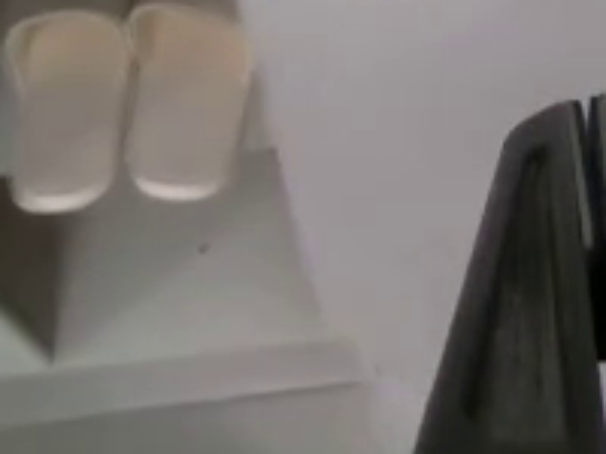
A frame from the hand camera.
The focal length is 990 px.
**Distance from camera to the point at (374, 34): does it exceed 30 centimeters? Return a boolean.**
True

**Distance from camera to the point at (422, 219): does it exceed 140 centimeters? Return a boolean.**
False

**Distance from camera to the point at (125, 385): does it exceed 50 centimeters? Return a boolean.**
True

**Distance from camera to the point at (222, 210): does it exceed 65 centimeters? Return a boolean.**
True

